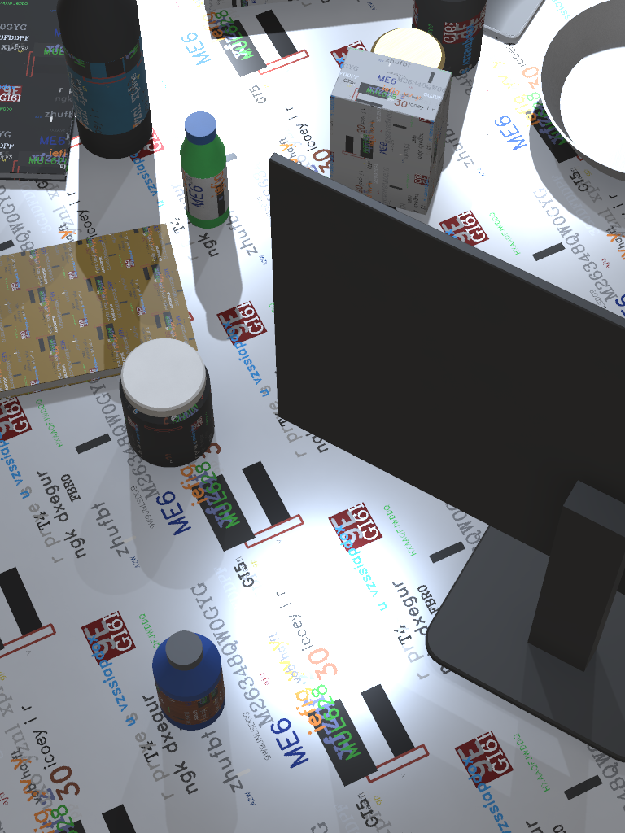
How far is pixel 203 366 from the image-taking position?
1657 mm

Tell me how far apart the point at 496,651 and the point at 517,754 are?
0.09 meters

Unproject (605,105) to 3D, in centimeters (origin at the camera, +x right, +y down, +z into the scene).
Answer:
(30.3, -32.2, 193.0)

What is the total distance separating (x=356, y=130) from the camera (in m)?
1.78

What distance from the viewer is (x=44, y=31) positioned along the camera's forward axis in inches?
77.46

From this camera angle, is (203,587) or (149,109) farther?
(149,109)

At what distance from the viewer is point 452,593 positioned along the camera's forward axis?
1.66 meters

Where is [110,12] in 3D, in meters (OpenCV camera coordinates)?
(-0.187, -0.374, 1.729)

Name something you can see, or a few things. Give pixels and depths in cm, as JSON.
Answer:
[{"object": "box", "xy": [389, 128], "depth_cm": 176.6}]

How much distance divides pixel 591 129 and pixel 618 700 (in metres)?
0.62

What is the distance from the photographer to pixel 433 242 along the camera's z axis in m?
1.26

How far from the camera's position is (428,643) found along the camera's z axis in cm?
163.4

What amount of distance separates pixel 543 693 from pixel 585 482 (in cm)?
27.7

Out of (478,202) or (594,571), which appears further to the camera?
(478,202)

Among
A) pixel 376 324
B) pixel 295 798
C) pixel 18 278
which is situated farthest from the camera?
pixel 18 278

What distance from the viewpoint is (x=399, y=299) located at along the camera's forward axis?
1341 millimetres

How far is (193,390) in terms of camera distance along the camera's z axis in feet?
5.40

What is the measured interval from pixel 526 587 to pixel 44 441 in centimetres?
46.7
